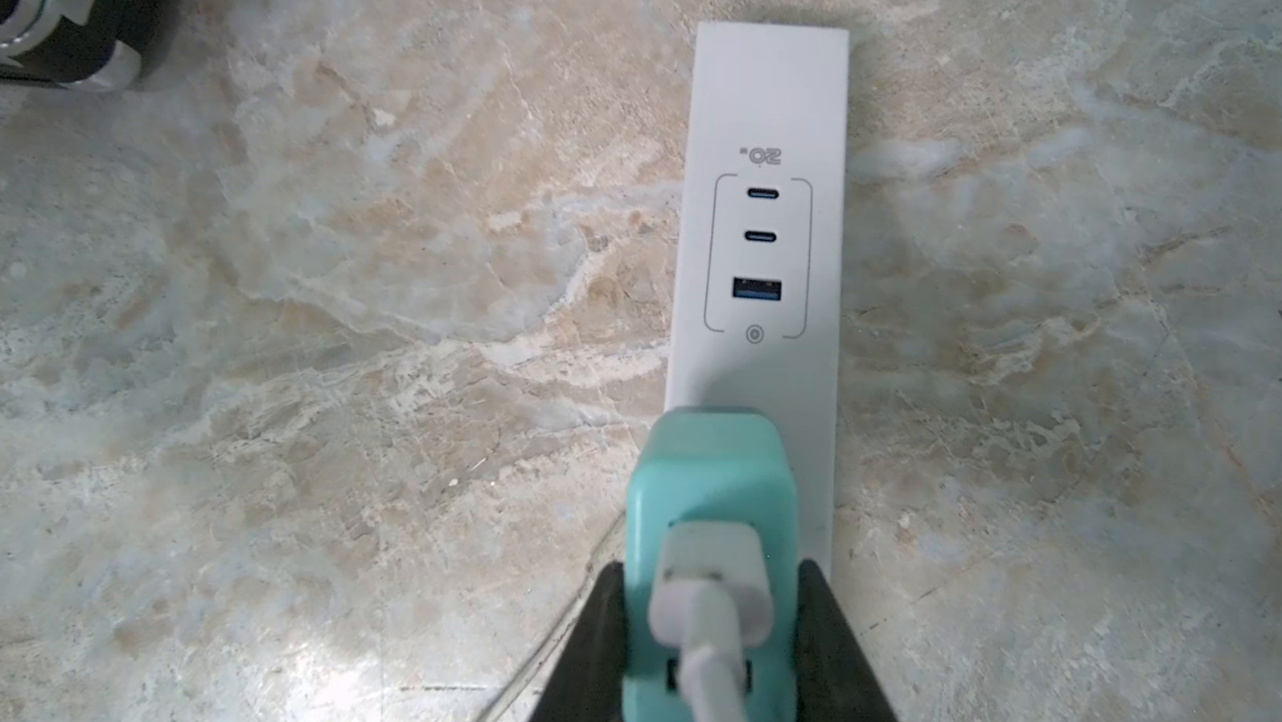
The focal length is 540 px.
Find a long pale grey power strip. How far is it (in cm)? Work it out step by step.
Position in the image: (760, 242)
Edge pixels: (674, 293), (838, 299)
Apparent size = sqrt((838 - 674)**2 + (299 - 293)**2) = 164 px
True size ~ 4.2 cm
Distance from the camera = focal length * true size / apparent size = 540 * 4.2 / 164 = 13.8 cm
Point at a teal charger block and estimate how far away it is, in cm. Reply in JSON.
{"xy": [712, 471], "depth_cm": 8.0}
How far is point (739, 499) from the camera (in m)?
0.08
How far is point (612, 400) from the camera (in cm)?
16.6
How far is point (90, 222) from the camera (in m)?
0.18
